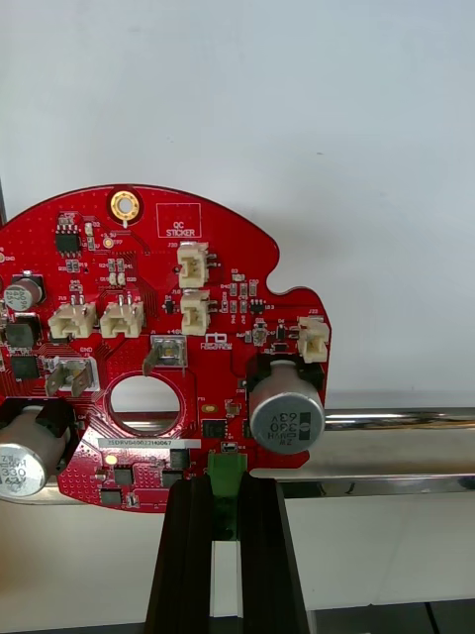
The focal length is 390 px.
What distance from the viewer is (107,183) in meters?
0.14

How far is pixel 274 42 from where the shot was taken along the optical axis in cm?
12.2

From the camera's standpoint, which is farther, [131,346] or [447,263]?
[447,263]

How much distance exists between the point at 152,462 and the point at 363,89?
13.7 cm

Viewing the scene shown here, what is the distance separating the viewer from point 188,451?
108mm

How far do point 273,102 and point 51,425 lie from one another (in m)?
0.12

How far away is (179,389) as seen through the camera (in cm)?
10.1

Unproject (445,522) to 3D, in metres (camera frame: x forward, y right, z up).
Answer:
(0.234, 0.133, -0.131)

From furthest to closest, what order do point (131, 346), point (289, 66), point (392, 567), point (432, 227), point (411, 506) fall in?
1. point (392, 567)
2. point (411, 506)
3. point (432, 227)
4. point (289, 66)
5. point (131, 346)

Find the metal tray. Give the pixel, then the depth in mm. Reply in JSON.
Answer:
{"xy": [396, 422], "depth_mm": 181}

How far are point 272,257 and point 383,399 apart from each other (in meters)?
0.13

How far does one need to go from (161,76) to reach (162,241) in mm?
68

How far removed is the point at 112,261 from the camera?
0.291ft

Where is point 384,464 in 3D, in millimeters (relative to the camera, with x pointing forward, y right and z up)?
(169, 69, -69)

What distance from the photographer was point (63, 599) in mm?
221

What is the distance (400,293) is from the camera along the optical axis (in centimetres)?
16.3

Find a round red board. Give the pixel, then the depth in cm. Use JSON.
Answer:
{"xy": [167, 326], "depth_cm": 9.5}

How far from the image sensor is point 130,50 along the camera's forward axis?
119 mm

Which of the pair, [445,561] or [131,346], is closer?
[131,346]
